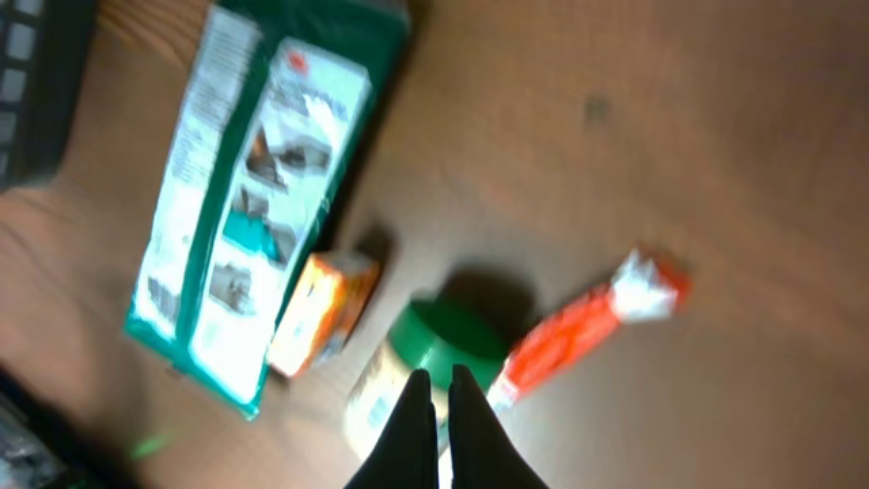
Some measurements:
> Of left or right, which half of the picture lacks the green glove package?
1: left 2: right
2
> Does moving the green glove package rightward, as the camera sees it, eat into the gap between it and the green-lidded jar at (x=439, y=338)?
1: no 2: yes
2
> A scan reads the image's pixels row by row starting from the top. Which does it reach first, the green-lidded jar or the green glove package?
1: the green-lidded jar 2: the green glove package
2
